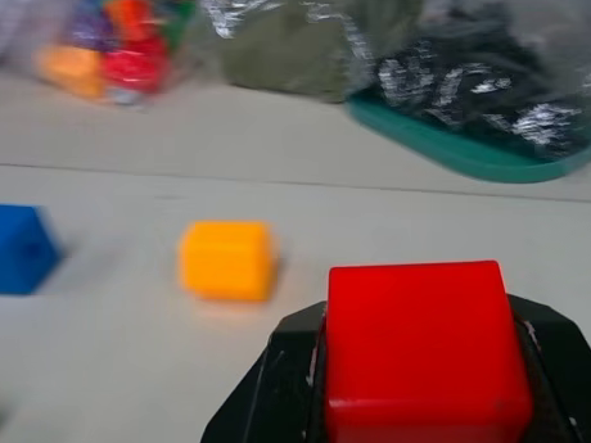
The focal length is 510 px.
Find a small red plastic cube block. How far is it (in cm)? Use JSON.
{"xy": [429, 397], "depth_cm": 7.0}
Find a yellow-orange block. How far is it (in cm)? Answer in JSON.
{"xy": [70, 67], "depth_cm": 39.0}
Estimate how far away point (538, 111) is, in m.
0.31
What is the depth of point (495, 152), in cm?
30.2
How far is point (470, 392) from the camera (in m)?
0.07
